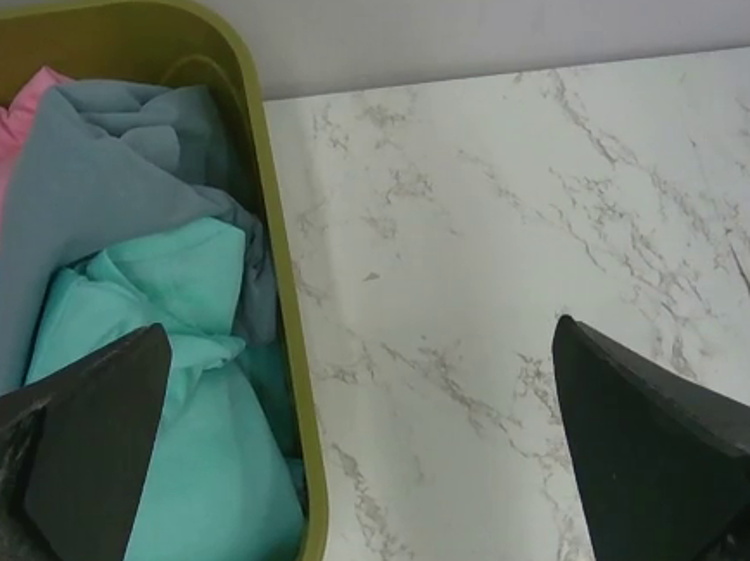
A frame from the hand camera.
From the bin at (280,271), is the gripper toward the left or right edge of the image?
right

To get to the bin at (280,271) in this view, which way must the t-shirts at (97,220) slide, left or right?
right

Advancing 30 centimeters: do the gripper fingertips stop short of the bin at (280,271)? Yes or no?
no

